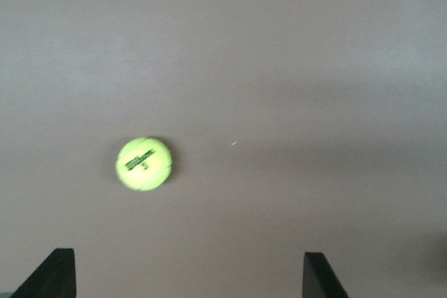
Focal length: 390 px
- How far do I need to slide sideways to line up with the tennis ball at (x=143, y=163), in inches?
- left 3.1 inches
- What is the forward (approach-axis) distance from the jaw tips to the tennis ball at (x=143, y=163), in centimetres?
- ~32.0 centimetres
